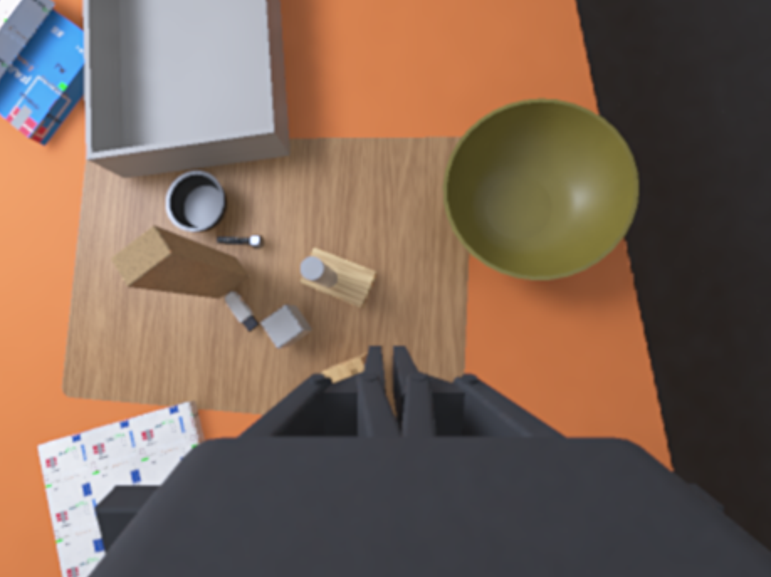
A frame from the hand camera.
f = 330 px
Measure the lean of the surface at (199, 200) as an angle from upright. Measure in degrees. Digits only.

89

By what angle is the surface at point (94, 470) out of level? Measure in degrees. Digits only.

0

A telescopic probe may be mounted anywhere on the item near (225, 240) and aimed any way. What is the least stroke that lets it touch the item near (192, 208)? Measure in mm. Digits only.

9

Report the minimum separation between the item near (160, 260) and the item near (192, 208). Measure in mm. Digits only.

32

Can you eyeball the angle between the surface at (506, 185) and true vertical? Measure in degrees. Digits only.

89

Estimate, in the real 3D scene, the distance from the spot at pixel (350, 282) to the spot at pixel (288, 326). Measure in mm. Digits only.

70

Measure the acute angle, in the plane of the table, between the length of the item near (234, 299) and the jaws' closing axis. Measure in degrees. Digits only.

51

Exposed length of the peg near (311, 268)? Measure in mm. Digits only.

55

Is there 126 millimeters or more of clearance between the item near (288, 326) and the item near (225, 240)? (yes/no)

No

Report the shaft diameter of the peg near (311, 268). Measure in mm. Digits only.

18

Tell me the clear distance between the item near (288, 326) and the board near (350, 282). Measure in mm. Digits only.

22

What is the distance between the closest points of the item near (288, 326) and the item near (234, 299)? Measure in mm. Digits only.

13

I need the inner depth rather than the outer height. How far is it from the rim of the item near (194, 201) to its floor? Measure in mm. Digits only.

16

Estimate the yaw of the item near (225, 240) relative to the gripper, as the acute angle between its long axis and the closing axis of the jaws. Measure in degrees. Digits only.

3

